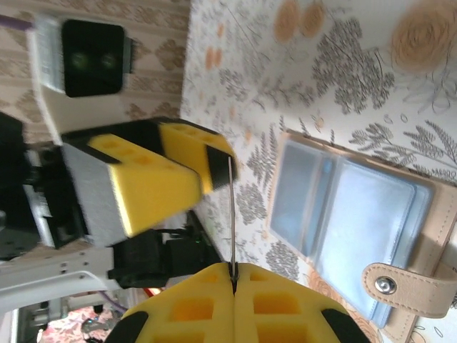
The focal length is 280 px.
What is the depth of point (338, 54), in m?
0.213
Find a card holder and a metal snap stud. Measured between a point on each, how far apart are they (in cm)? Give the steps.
Card holder: at (427, 239), depth ≈ 15.0 cm
Metal snap stud: at (385, 286), depth ≈ 14.7 cm
Gap across the image ≈ 3.4 cm
Depth gap = 15.0 − 14.7 = 0.3 cm
Total distance = √(gap across the image² + depth gap²) = √(3.4² + 0.3²) = 3.4 cm
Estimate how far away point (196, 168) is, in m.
0.171
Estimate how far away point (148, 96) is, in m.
0.652
